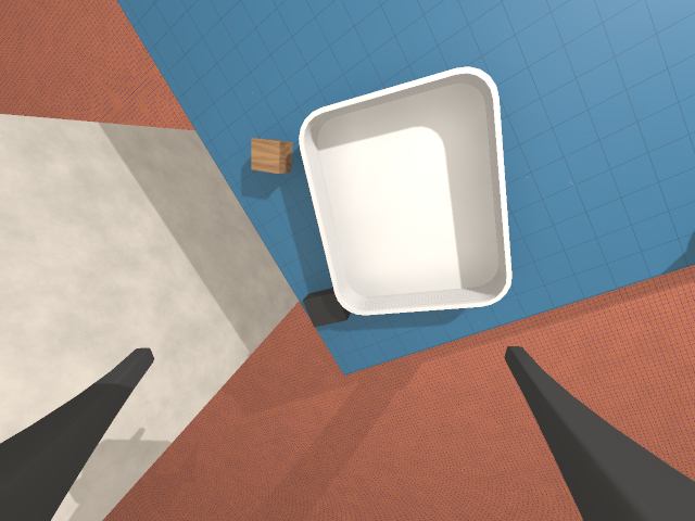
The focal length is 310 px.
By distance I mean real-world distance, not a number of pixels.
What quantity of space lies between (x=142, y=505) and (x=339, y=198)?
9.158 ft

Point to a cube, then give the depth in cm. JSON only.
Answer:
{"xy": [272, 155], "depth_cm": 30.6}

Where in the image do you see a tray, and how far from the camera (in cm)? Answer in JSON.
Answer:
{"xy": [413, 194], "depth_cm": 31.0}

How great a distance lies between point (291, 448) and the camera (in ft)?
5.08

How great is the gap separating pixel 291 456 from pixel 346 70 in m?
1.74

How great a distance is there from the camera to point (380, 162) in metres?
0.31

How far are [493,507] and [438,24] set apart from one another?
175.0 cm

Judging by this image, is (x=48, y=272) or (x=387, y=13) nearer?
(x=387, y=13)

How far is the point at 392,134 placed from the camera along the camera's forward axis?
0.30 meters

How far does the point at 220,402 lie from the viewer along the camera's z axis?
156.8cm

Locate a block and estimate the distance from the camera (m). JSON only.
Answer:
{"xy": [325, 307], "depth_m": 0.357}

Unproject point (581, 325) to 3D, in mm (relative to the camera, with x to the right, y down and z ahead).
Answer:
(757, 209, 1016)

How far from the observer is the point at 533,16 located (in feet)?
0.81

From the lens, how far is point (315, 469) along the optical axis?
155.3cm

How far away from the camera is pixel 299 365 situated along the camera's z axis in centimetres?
136.5

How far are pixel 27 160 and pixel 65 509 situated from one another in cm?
51.1

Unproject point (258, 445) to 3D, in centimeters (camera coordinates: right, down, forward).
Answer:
(-45.1, 94.4, 160.2)

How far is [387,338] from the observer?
373mm

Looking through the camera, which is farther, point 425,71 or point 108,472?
point 108,472

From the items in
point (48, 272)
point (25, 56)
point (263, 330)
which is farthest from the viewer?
point (25, 56)
